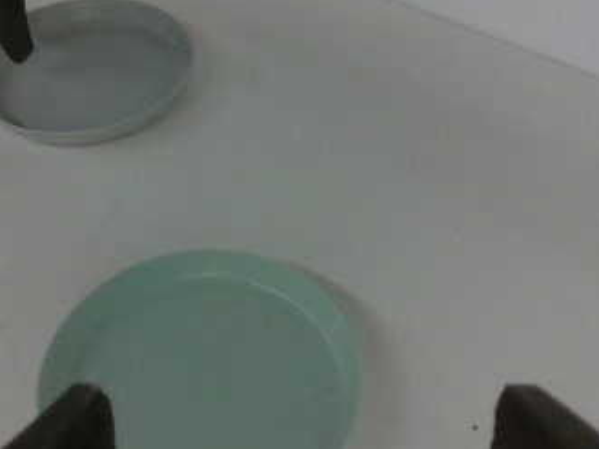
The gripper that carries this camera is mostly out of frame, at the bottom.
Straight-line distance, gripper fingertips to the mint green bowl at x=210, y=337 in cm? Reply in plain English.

Around 39.9 cm, I'd say.

